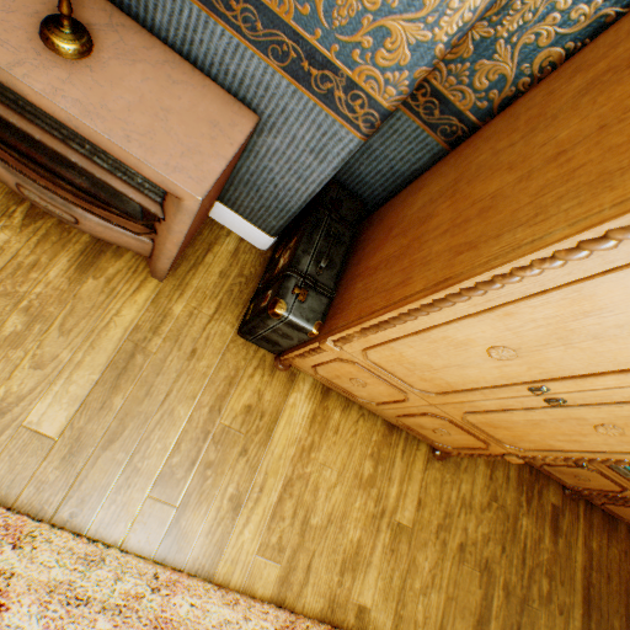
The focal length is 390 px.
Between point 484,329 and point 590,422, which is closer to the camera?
point 484,329

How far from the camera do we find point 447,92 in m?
1.61

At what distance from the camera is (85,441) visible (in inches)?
70.7

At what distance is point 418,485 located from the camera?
2600 mm

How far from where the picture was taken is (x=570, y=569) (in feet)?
10.1

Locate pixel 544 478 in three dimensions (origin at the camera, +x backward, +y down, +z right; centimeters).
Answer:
(-319, 129, 183)

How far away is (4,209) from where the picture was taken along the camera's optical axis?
1.86 m

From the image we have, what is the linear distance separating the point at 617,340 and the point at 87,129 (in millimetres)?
1756

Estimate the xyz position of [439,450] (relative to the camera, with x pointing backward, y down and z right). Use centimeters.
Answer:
(-269, 91, 84)

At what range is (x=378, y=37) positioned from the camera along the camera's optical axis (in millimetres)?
1221

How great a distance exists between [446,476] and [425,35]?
101 inches

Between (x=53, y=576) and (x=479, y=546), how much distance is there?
2461 millimetres

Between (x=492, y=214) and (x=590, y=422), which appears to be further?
(x=590, y=422)

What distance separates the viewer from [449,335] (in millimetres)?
1428

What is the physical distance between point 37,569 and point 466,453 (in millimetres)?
2242

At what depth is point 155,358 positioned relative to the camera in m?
2.02

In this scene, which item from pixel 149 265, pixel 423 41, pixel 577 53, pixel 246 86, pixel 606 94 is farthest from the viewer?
pixel 149 265

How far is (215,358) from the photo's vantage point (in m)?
2.17

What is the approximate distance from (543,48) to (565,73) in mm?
169

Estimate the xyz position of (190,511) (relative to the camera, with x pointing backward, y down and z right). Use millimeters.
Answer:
(-1929, 938, -599)

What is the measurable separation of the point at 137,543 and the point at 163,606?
0.92 feet

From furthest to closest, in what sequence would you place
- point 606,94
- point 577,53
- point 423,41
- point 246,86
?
point 246,86
point 577,53
point 423,41
point 606,94

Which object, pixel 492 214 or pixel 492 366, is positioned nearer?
pixel 492 214
